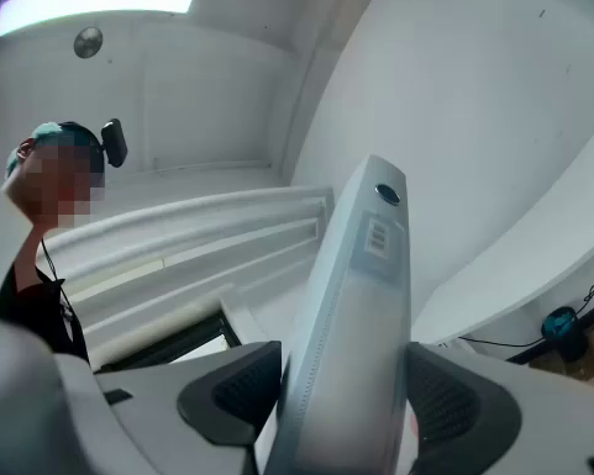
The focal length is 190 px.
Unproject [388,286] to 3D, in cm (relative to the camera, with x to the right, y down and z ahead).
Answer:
(5.1, 2.8, 9.4)

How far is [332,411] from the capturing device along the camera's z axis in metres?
0.057

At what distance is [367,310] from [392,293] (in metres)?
0.019

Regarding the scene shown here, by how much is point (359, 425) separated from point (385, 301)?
0.204 feet

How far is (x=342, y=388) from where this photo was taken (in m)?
0.063

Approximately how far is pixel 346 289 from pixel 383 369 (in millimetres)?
44

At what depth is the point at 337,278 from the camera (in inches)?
3.71

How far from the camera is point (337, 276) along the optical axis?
0.095 metres

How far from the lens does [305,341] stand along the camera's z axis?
7.8cm

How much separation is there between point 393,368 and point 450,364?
0.109ft

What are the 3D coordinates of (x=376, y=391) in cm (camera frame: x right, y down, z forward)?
(3.2, 6.9, 6.2)

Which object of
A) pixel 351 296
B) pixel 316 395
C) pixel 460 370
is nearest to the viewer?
pixel 460 370

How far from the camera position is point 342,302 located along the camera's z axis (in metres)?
0.087

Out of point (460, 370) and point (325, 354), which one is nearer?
point (460, 370)

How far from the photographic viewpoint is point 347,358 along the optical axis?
0.233ft

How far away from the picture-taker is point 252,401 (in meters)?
0.061

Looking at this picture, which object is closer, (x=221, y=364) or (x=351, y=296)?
(x=221, y=364)
